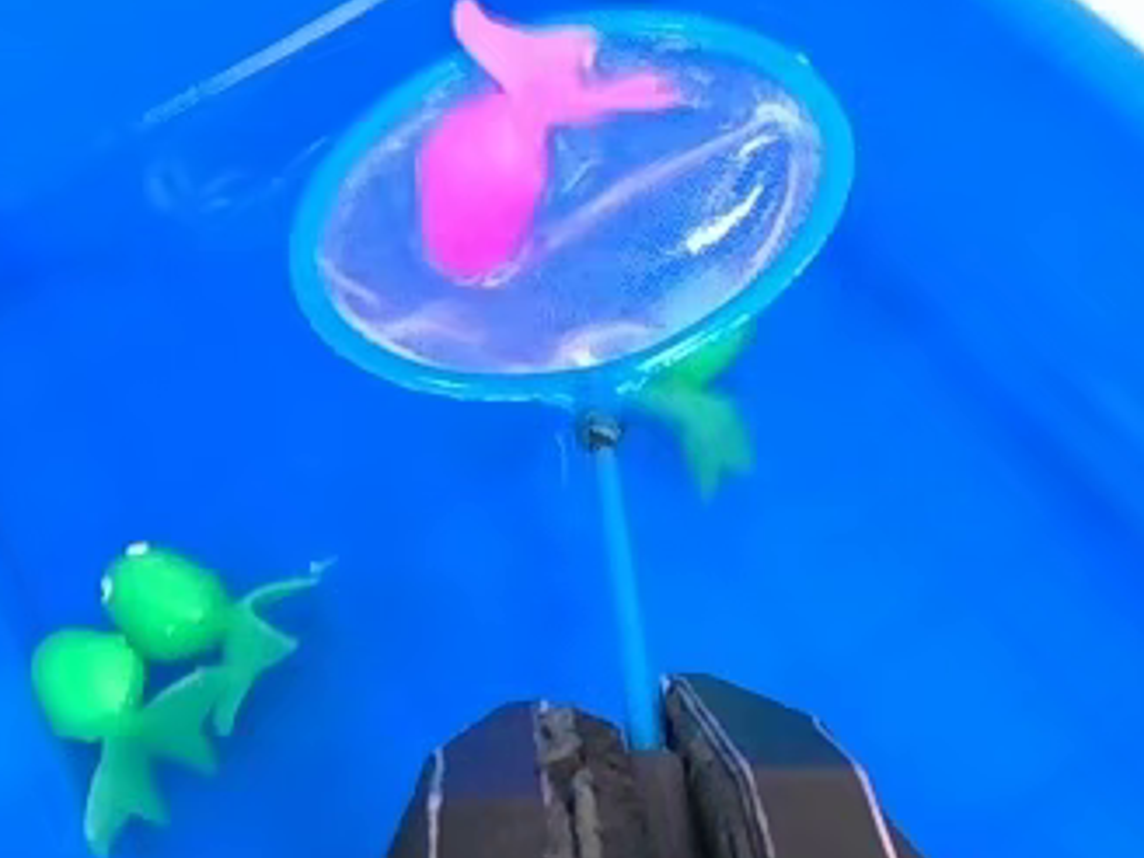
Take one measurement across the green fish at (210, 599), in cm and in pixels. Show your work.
Physical size: about 3.1 cm
Endpoints: (140, 545), (283, 657)
Size in pixels = sqrt((283 - 140)^2 + (657 - 545)^2) = 182 px
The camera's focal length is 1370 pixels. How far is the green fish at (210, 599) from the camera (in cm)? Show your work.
Depth = focal length * physical size / size in pixels = 1370 * 3.1 / 182 = 23.3 cm
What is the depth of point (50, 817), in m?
0.206
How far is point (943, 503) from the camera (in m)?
0.217
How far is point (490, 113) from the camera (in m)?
0.185
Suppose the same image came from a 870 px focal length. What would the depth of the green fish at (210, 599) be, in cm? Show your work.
Depth = focal length * physical size / size in pixels = 870 * 3.1 / 182 = 14.8 cm
